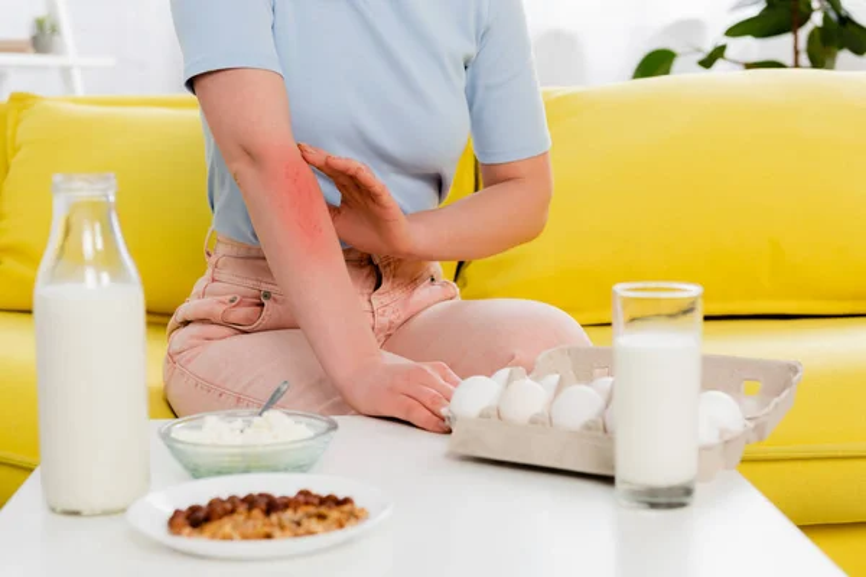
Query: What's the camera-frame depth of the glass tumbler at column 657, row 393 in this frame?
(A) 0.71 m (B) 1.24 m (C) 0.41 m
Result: (B)
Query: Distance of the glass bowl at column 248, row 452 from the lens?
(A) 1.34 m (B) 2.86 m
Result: (A)
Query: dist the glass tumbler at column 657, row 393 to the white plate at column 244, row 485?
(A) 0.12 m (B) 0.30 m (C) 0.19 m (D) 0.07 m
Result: (B)
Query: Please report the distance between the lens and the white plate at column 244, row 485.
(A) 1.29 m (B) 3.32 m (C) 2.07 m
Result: (A)
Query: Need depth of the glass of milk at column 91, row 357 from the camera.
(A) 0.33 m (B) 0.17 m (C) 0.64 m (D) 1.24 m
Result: (D)
